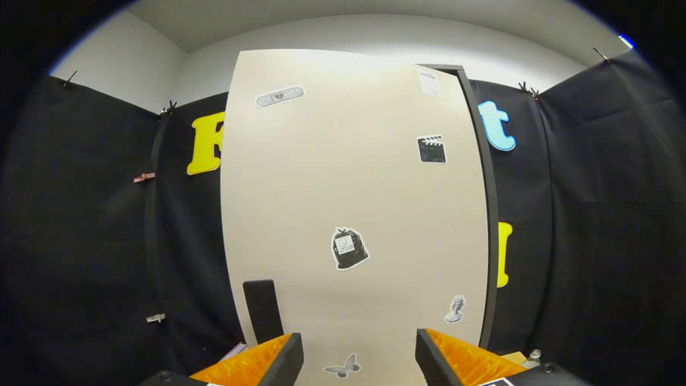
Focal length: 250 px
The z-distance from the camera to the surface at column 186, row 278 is 32.4 in.
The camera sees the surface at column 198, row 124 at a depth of 37.8 in.
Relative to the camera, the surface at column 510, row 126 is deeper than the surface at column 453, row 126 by 22.5 in.
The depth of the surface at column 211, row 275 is 32.9 in.
